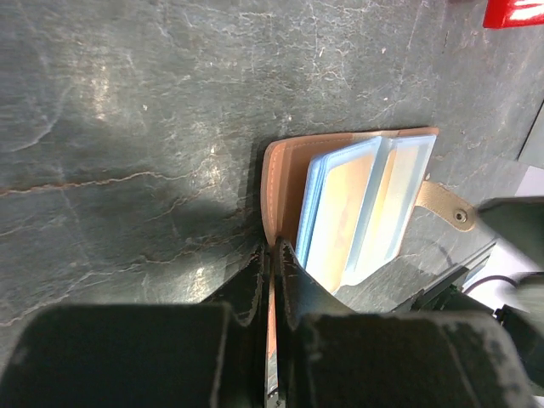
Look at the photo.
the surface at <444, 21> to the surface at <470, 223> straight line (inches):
5.0
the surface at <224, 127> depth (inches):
4.4
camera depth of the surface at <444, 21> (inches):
7.2
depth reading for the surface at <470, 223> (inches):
8.8
